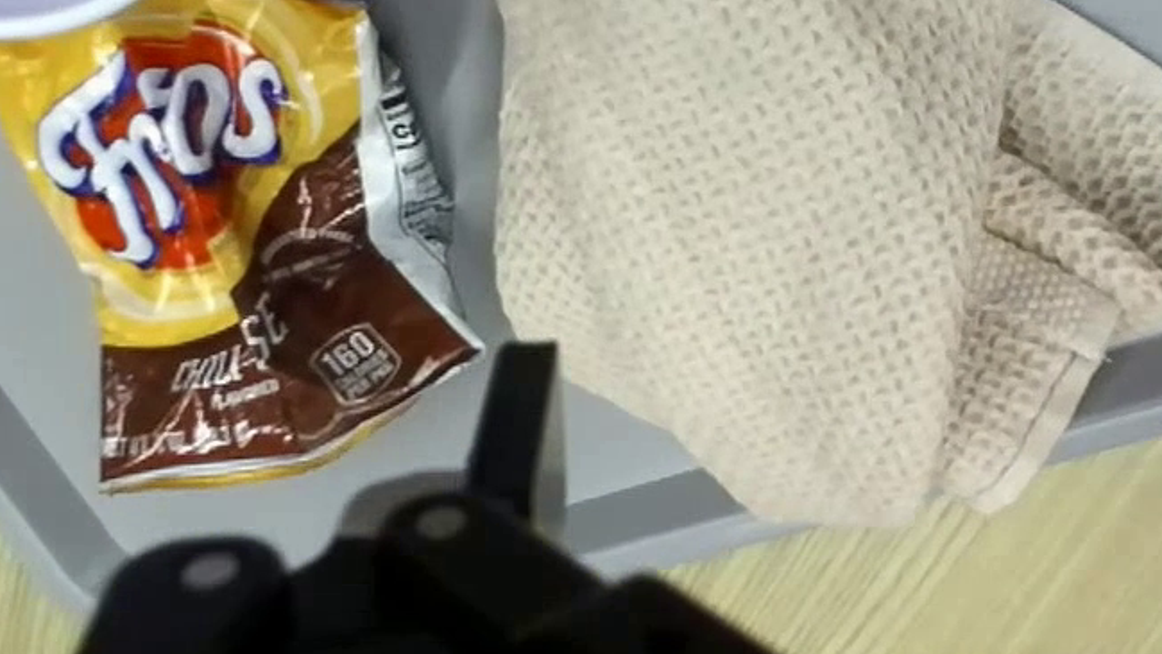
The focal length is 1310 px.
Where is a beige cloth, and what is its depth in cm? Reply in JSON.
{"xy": [860, 185], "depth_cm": 24.7}
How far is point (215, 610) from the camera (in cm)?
10.0
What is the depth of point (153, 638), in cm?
9.7
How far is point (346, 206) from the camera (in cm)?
32.5
